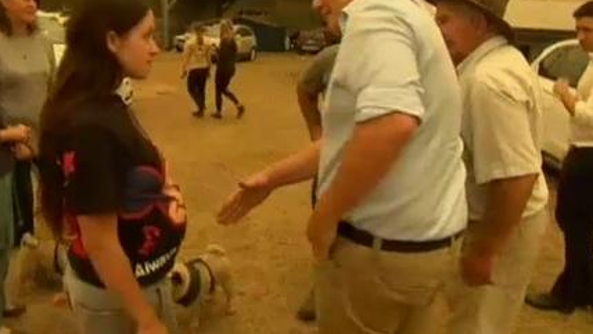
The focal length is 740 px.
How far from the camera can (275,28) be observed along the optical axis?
36043mm

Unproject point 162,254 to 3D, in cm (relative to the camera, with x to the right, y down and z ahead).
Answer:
(-40, 26, 223)

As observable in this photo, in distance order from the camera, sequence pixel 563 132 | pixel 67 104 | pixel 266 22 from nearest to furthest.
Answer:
pixel 67 104, pixel 563 132, pixel 266 22

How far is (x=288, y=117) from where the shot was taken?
40.7ft

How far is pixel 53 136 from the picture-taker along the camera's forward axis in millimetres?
2007

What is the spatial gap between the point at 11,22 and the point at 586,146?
10.6ft

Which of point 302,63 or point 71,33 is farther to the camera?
point 302,63

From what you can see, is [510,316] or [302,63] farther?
[302,63]

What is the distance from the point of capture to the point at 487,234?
273 cm

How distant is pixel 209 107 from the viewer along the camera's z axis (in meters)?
13.1

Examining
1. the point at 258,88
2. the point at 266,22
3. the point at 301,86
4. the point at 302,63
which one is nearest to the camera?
the point at 301,86

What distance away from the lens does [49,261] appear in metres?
4.54

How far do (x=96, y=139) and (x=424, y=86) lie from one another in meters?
0.88

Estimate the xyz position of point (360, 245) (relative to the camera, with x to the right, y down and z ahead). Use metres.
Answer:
(0.18, 0.22, 2.05)

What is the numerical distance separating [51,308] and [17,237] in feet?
1.51

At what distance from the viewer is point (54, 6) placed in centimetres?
3305

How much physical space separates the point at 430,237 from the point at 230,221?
81cm

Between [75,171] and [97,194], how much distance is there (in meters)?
0.09

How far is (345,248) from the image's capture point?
2.07 meters

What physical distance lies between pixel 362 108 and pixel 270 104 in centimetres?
1228

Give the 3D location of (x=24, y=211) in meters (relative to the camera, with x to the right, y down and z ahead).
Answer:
(-1.57, 0.26, 4.23)

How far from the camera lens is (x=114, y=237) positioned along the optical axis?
2.02 m

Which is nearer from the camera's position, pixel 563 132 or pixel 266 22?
pixel 563 132
